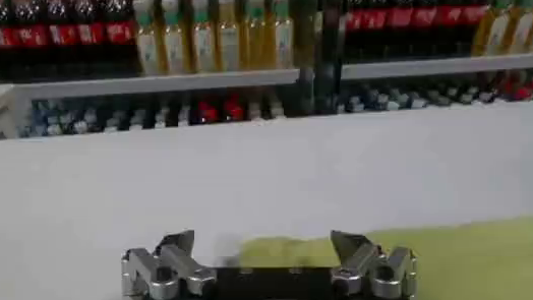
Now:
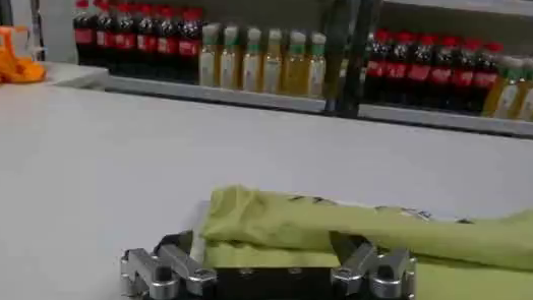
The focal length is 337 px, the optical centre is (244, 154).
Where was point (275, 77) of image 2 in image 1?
[234, 51]
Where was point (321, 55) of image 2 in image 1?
[287, 14]
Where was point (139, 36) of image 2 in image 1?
[52, 26]
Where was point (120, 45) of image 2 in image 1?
[29, 42]
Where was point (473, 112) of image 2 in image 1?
[462, 53]
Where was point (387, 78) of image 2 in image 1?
[366, 30]
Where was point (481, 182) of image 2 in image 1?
out of view
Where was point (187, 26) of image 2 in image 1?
[113, 3]
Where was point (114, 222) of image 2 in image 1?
out of view
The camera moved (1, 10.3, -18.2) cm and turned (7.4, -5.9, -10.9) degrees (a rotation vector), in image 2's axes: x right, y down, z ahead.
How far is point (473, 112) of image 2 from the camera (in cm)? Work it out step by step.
Match in image 1: (462, 53)
Lens distortion: small
With the camera's turn undone = (462, 53) rotated by (-7.4, 5.9, 10.9) degrees = (521, 141)
Parallax in x = 521 − 473 = 48 px
Pixels from centre = 521 − 244 = 277 px
Depth = (focal length × move right − pixels from centre × move ahead) ÷ parallax = (337 × 1 − 277 × (-18.2)) ÷ 48 = (337 − (-5041.4)) ÷ 48 = 5378.4 ÷ 48 = 112.0 cm
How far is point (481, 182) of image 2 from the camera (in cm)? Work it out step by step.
Match in image 1: out of view, so can't triangulate
Depth ≈ 40.2 cm
